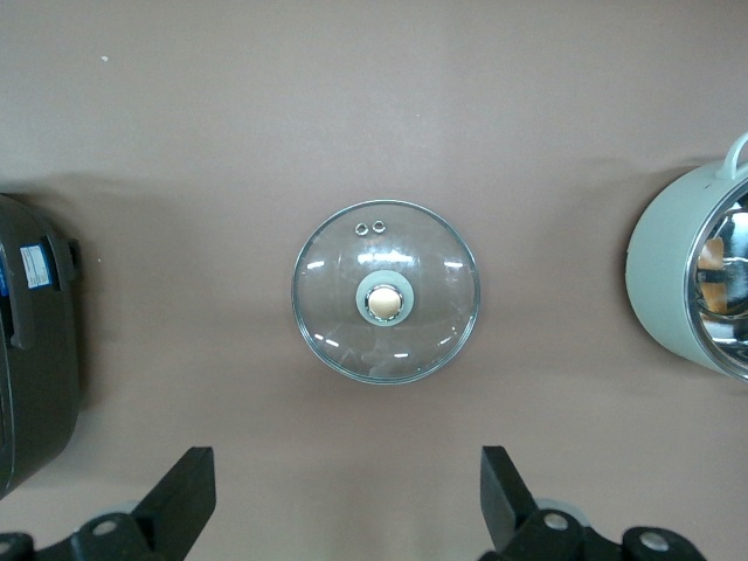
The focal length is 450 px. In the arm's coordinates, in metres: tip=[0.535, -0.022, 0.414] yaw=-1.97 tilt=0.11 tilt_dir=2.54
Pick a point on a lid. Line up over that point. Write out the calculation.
Lid: at (388, 289)
Spot straight below the gripper: (376, 273)
Offset right in the image ≈ 0.015 m
Offset up in the image ≈ -0.014 m
Image right, in the arm's axes = (cos(yaw), sin(yaw)) = (cos(-1.97), sin(-1.97)) = (-0.389, -0.921)
Image up, in the arm's axes = (-sin(yaw), cos(yaw)) = (0.921, -0.389)
Move = offset right · image right + offset up · image up = 0.015 · (-0.389, -0.921) + (-0.014) · (0.921, -0.389) = (-0.019, -0.008) m
New position = tip + move = (0.535, -0.022) + (-0.019, -0.008) = (0.516, -0.030) m
Distance to move = √((-0.019)² + (-0.008)²) = 0.021 m
Lined up already (within 0.02 m)? 0.021 ≥ 0.02, so no
